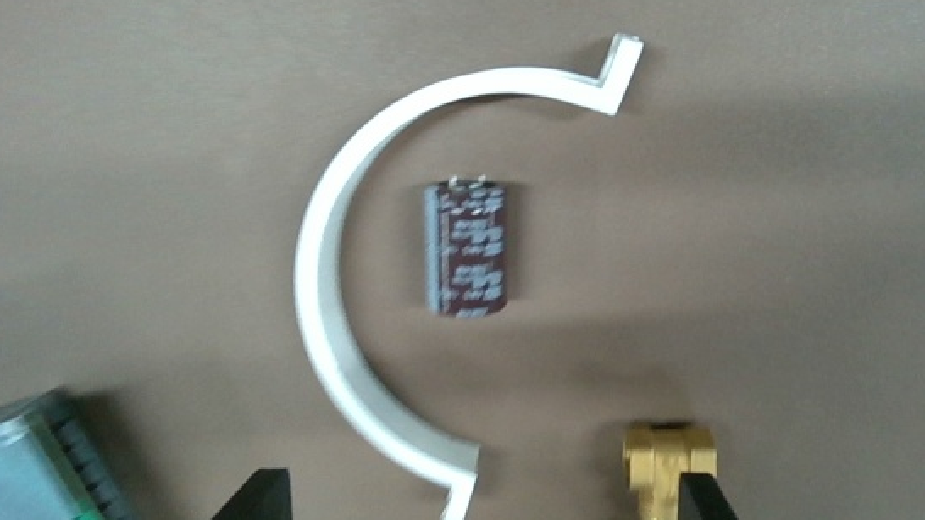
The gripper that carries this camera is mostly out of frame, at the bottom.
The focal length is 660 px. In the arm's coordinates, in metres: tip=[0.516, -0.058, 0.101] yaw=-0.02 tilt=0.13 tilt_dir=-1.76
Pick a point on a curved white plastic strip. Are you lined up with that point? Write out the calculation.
Curved white plastic strip: pixel (439, 456)
Where the gripper would land: (505, 356)
Gap right in the picture ≈ -0.026 m
Gap up in the picture ≈ -0.036 m
Picture right, in the arm's axes = (cos(yaw), sin(yaw)) = (cos(-0.02), sin(-0.02)) = (1.000, -0.020)
Picture up, in the arm's axes = (-sin(yaw), cos(yaw)) = (0.020, 1.000)
Move = gap right · picture right + gap up · picture up = -0.026 · (1.000, -0.020) + (-0.036) · (0.020, 1.000) = (-0.027, -0.035) m
Target = tip + move = (0.516, -0.058) + (-0.027, -0.035) = (0.489, -0.093) m
Distance to move = √((-0.027)² + (-0.035)²) = 0.044 m
Lined up (within 0.02 m)? 0.044 ≥ 0.02, so no
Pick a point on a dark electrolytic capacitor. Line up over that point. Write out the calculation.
Dark electrolytic capacitor: pixel (465, 209)
Where the gripper would land: (505, 356)
Gap right in the picture ≈ -0.011 m
Gap up in the picture ≈ 0.065 m
Picture right, in the arm's axes = (cos(yaw), sin(yaw)) = (cos(-0.02), sin(-0.02)) = (1.000, -0.020)
Picture up, in the arm's axes = (-sin(yaw), cos(yaw)) = (0.020, 1.000)
Move = gap right · picture right + gap up · picture up = -0.011 · (1.000, -0.020) + 0.065 · (0.020, 1.000) = (-0.010, 0.065) m
Target = tip + move = (0.516, -0.058) + (-0.010, 0.065) = (0.506, 0.007) m
Distance to move = √((-0.010)² + 0.065²) = 0.066 m
Lined up before moving (within 0.02 m)? 0.066 ≥ 0.02, so no
